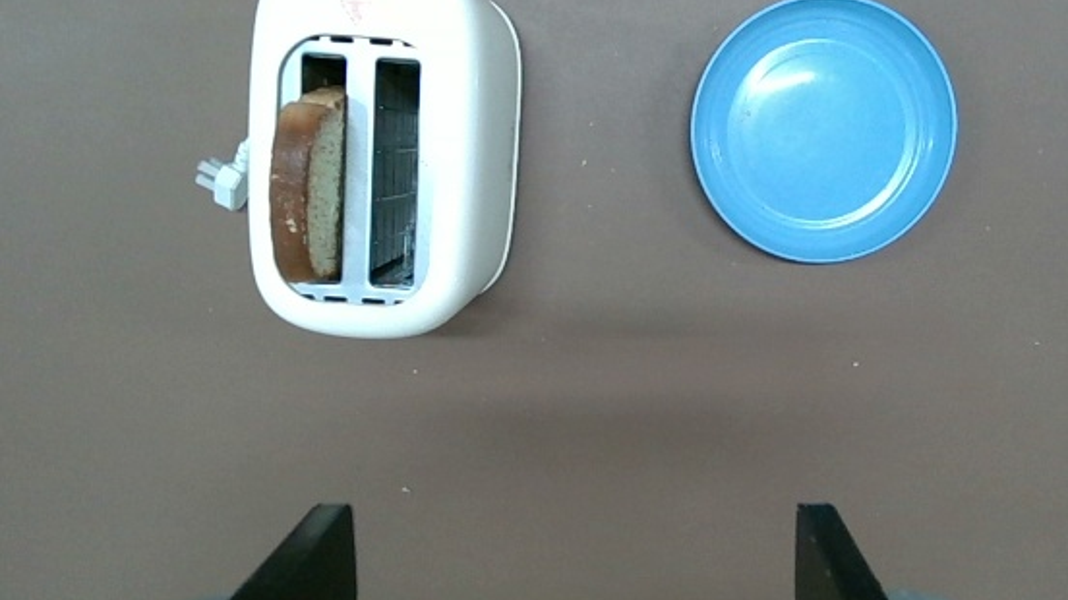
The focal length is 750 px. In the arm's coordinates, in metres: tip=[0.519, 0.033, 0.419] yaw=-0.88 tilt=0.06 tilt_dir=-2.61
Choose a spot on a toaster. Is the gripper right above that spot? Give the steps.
Toaster: at (453, 151)
Where the gripper would land: (618, 235)
Offset right in the picture ≈ -0.086 m
Offset up in the picture ≈ 0.071 m
Picture right, in the arm's axes = (cos(yaw), sin(yaw)) = (cos(-0.88), sin(-0.88)) = (0.637, -0.771)
Picture up, in the arm's axes = (-sin(yaw), cos(yaw)) = (0.771, 0.637)
Move = offset right × picture right + offset up × picture up = -0.086 × (0.637, -0.771) + 0.071 × (0.771, 0.637) = (0.000, 0.112) m
Target = tip + move = (0.519, 0.033) + (0.000, 0.112) = (0.519, 0.145) m
Length of the move = √(0.000² + 0.112²) = 0.112 m
Lined up (within 0.02 m)? 0.112 ≥ 0.02, so no
